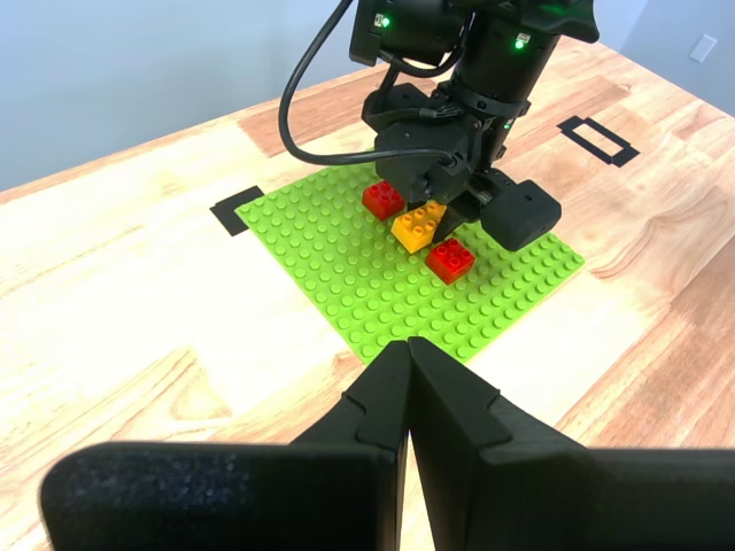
<question>Locate a yellow brick and estimate the distance from the camera (inches).</question>
<answer>(x=417, y=224), 17 in</answer>
<question>If I'm looking through this camera, how far away is pixel (x=304, y=392)? No need to be exact.</question>
<answer>About 14 in</answer>
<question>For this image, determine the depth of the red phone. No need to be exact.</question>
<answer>Red phone not visible</answer>
<question>How far away does pixel (x=577, y=90) sit from the point where this was shot? No need to be exact.</question>
<answer>About 26 in</answer>
